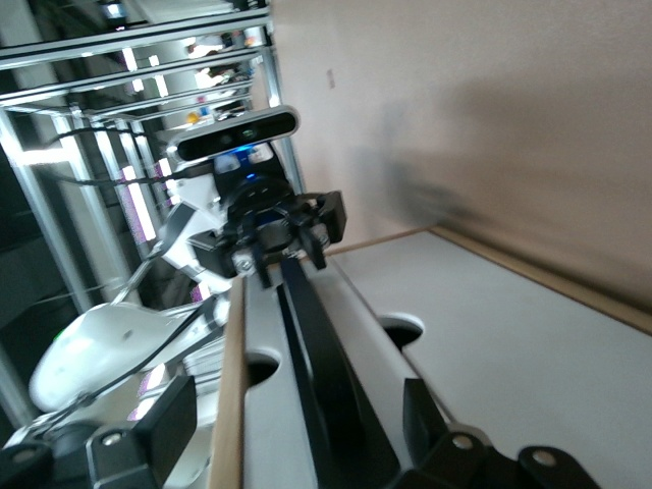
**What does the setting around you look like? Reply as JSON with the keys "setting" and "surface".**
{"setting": "indoor robot workspace with a metal frame", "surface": "white panels with wooden edges"}

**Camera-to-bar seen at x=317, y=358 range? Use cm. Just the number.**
14.7

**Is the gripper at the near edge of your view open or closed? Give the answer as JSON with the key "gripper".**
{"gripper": "open"}

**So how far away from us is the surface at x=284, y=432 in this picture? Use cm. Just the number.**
15.5

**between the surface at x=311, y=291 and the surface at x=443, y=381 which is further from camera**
surface at x=311, y=291

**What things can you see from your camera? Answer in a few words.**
Another robot arm with a camera, a long black bar, white panels with round holes, a metal frame, gripper fingers

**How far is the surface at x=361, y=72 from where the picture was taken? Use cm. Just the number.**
50.4

